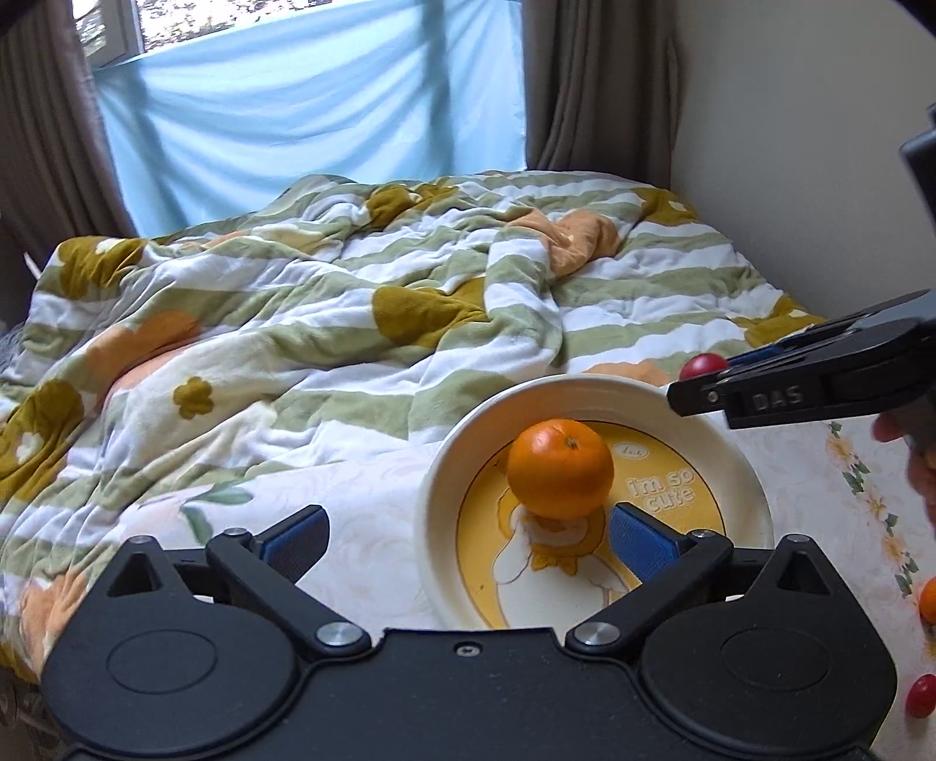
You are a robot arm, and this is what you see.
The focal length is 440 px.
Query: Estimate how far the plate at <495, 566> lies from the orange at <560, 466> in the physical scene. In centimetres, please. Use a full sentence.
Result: As the crow flies, the orange at <560, 466> to the plate at <495, 566> is 6.5 centimeters.
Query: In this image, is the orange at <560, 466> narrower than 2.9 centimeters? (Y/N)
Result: N
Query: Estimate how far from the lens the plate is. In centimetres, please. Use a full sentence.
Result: The z-distance from the camera to the plate is 22.2 centimeters.
